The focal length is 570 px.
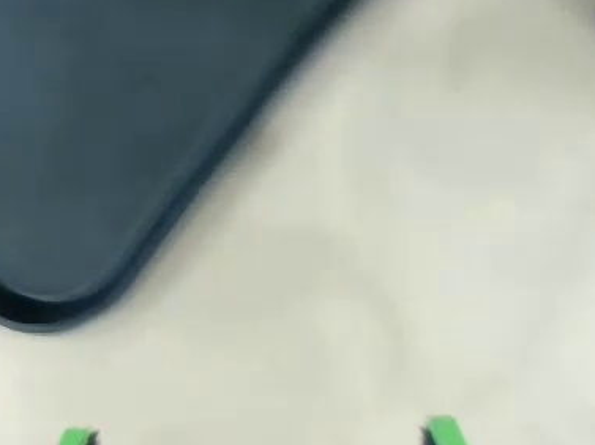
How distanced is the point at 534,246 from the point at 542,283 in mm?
17

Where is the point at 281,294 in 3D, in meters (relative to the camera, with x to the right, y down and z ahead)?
(-0.007, 0.032, 0.250)

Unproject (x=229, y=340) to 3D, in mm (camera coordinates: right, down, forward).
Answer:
(-30, 53, 252)

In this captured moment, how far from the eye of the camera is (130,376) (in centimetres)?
25.4

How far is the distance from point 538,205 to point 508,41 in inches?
2.99

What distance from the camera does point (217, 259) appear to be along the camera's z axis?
0.250 meters

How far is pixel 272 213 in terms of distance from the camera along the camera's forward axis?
248mm

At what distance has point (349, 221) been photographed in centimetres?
24.8

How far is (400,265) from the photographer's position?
0.816ft

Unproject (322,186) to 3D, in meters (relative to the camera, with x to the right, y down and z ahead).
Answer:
(0.011, -0.015, 0.247)

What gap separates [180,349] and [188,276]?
0.034 meters

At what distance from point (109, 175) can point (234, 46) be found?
0.260ft

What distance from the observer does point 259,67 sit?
0.790 ft

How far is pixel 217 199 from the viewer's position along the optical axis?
0.248 meters

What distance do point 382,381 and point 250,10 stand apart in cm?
17.6

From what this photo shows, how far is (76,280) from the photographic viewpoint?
0.248m

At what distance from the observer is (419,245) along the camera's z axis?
0.248 meters

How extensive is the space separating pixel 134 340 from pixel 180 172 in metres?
0.080
